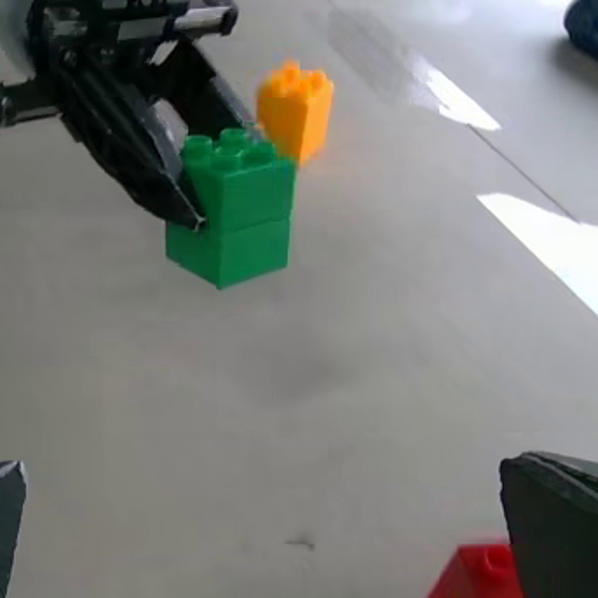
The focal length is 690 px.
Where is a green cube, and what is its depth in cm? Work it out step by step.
Position in the image: (234, 257)
Edges: (168, 257), (288, 252)
Size in the image = √((288 − 168)² + (257 − 252)²) = 120 px
Real size ≈ 4.8 cm
Distance from the camera = focal length × real size / size in the image = 690 × 4.8 / 120 = 27.6 cm
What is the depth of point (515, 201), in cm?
35.5
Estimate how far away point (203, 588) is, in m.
0.20
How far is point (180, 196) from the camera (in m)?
0.24
